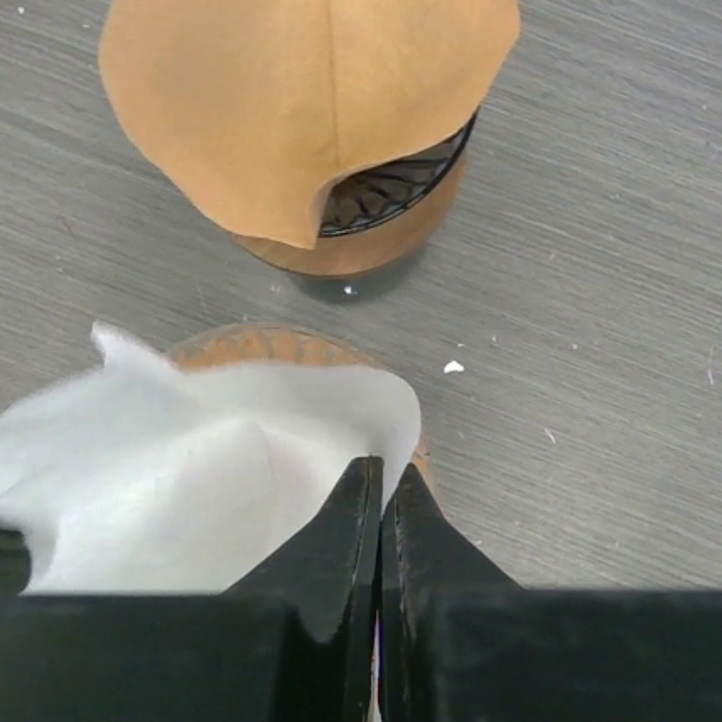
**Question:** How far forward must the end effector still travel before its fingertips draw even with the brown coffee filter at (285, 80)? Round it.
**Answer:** 4 inches

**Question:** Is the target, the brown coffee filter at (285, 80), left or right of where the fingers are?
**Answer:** left

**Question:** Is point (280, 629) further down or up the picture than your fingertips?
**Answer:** down

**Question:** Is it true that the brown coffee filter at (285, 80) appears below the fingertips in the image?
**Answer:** no

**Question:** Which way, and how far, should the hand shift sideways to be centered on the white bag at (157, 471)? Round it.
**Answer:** left: 2 inches

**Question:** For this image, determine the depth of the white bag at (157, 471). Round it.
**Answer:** 6 inches

